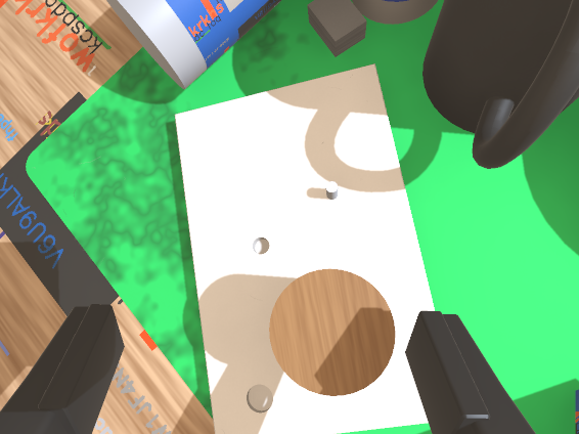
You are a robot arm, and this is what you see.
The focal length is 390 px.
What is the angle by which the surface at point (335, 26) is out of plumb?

about 90 degrees

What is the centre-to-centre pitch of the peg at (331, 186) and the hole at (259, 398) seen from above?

about 4 inches

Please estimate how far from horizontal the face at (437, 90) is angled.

about 90 degrees

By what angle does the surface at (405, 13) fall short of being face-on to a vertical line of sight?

about 90 degrees

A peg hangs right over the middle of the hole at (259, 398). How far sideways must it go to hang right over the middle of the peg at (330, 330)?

about 2 inches

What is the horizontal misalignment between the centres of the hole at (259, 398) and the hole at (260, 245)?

about 3 inches

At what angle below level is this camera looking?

about 75 degrees

